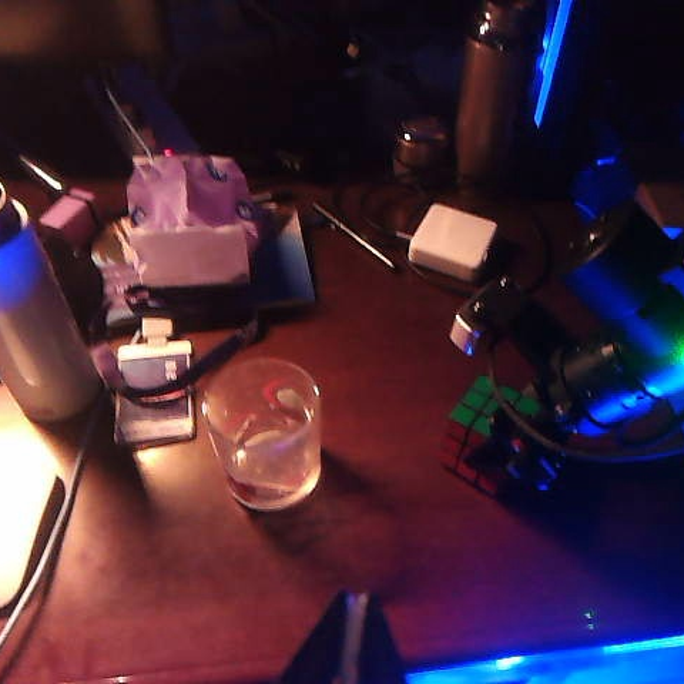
In which lateral direction, left or right, does the cube at pixel column 476, row 435 sit relative to the gripper? right
In a straight line, how far is the cup at pixel column 261, row 449 from the fingertips? 36.4cm
Along the approach direction, how far must the gripper still advance to reach the cube at pixel column 476, row 435? 32.4cm
